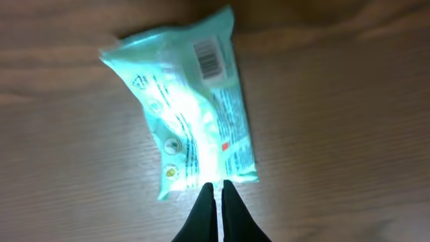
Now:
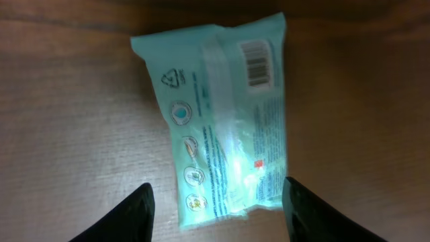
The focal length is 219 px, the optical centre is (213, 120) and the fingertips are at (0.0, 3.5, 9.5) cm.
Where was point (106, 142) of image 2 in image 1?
[125, 146]
